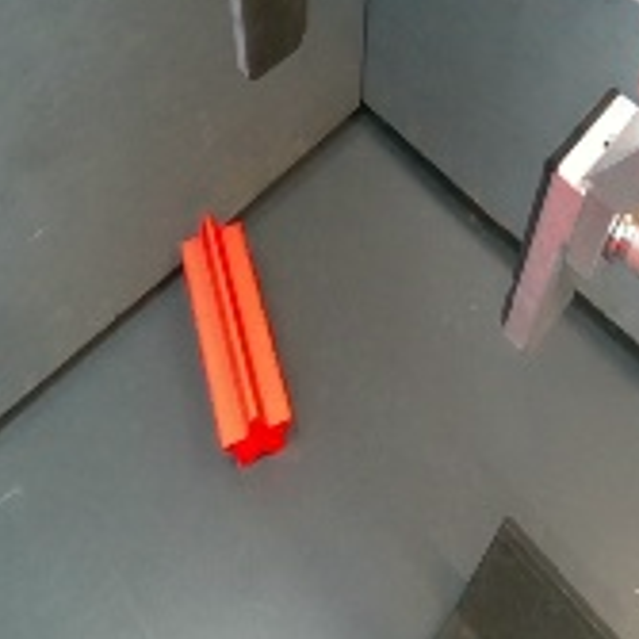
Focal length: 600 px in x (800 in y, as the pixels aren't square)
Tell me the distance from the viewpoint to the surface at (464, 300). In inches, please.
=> The distance from the camera to the surface at (464, 300) is 13.4 in.
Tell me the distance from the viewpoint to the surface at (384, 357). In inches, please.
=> The distance from the camera to the surface at (384, 357) is 12.9 in.
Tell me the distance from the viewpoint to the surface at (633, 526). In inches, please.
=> The distance from the camera to the surface at (633, 526) is 11.1 in.
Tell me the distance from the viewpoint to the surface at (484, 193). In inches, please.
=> The distance from the camera to the surface at (484, 193) is 14.0 in.
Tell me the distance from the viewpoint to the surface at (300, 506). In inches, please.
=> The distance from the camera to the surface at (300, 506) is 11.6 in.
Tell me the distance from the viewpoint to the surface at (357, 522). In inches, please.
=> The distance from the camera to the surface at (357, 522) is 11.4 in.
